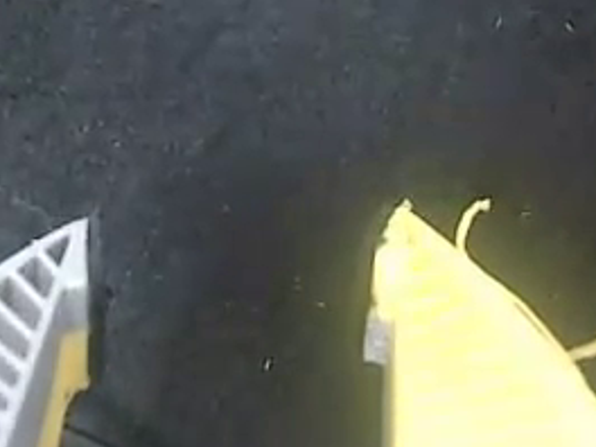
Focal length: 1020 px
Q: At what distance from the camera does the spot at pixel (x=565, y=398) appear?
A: Approximately 9.9cm.
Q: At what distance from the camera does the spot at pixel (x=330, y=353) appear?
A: Approximately 16.6cm.
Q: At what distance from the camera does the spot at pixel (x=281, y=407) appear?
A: Approximately 16.5cm.
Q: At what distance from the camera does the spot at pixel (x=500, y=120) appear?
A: Approximately 16.9cm.
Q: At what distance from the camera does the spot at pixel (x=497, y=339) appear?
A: Approximately 10.8cm.
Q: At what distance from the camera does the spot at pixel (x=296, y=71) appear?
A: Approximately 16.6cm.
